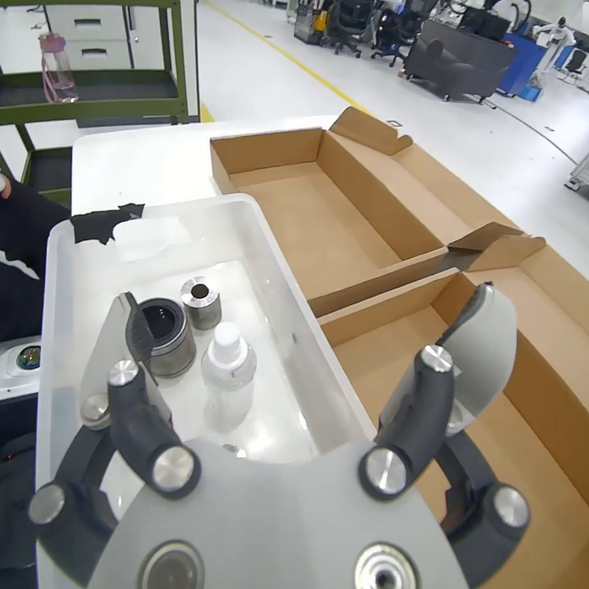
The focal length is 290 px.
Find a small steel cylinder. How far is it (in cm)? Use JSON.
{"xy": [200, 303], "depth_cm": 28.1}
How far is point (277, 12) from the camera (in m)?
4.805
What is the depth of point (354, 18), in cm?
343.6
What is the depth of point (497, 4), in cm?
233.1
